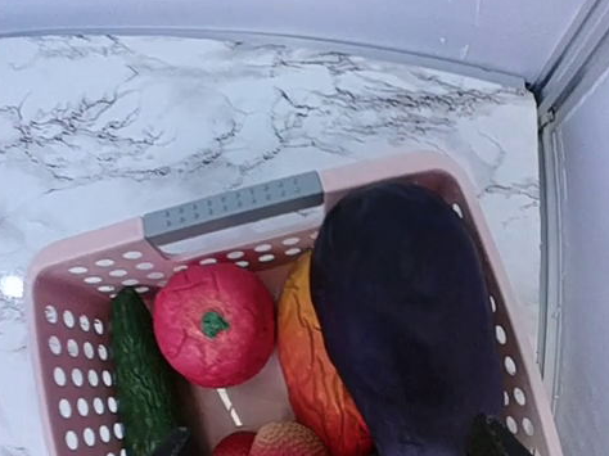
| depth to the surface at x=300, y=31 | 32.5 centimeters |
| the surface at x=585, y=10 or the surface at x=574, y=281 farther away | the surface at x=574, y=281 |
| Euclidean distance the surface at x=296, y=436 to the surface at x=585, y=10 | 31.9 centimeters |
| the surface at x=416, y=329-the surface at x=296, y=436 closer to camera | the surface at x=416, y=329 |
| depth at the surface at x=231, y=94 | 30.6 centimeters |
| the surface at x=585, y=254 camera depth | 27.2 centimeters |
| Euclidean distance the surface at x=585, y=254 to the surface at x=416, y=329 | 20.4 centimeters |
